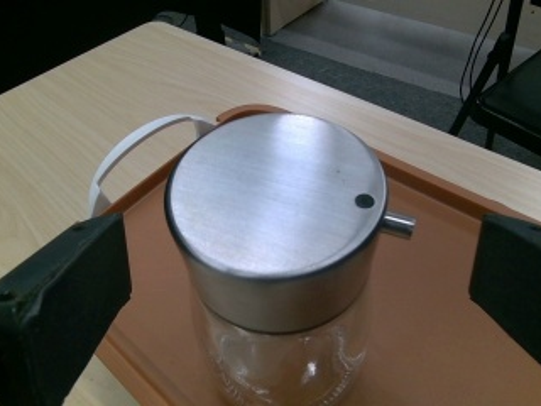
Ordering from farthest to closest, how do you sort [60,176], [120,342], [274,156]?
[60,176] → [120,342] → [274,156]

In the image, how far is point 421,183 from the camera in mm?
211

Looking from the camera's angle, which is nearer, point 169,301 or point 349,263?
point 349,263

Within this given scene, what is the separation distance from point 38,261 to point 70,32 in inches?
36.45

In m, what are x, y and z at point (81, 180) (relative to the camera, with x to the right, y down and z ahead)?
(-0.186, -0.023, 0.360)

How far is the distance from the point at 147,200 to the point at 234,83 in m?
0.28

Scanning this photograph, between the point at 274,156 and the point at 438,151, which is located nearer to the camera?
the point at 274,156

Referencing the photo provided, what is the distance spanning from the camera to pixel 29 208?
13.35 inches

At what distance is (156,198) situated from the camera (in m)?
0.22

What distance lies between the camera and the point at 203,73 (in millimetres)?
474

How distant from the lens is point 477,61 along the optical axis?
1.36 metres

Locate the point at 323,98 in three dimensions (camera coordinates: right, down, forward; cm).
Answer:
(6.2, -12.1, 43.0)

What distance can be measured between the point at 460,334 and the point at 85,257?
0.522ft

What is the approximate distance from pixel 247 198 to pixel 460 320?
0.14m

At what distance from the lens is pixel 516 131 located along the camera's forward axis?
0.74m

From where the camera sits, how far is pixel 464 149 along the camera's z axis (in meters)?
0.37

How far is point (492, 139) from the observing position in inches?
48.64
